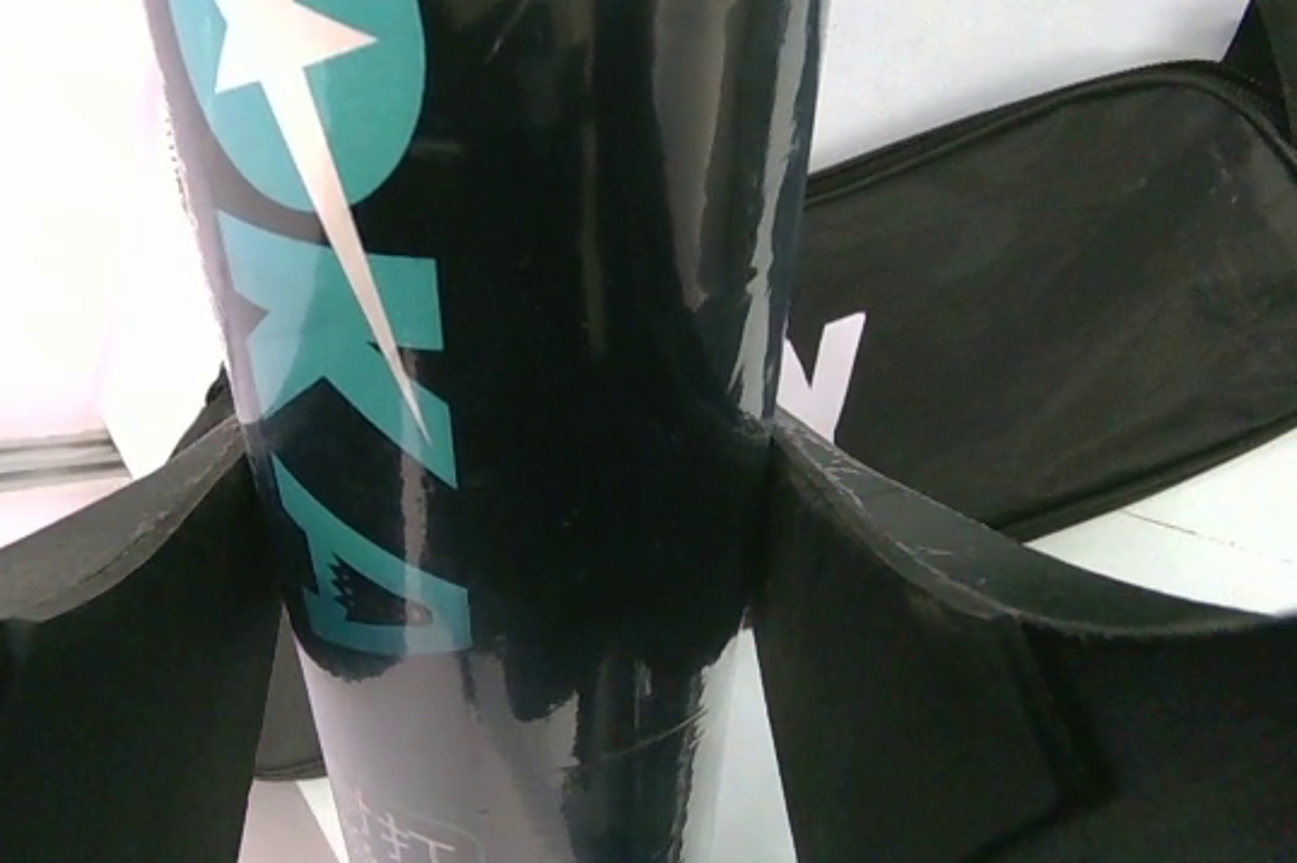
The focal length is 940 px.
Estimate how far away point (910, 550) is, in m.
0.085
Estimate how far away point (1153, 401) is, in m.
0.228
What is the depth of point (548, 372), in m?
0.083
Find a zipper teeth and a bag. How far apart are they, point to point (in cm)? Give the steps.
Zipper teeth: at (1240, 90), depth ≈ 21.5 cm
Bag: at (1052, 276), depth ≈ 24.5 cm
Difference across the image ≈ 5.0 cm
Depth difference = 24.5 − 21.5 = 3.0 cm
Distance = √(difference across the image² + depth difference²) = √(5.0² + 3.0²) = 5.8 cm
